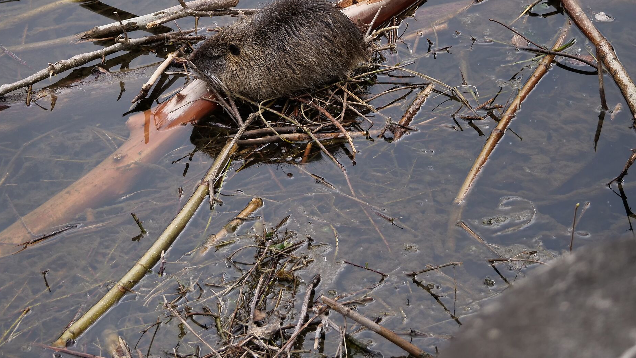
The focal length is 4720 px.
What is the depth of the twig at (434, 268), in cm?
981.2
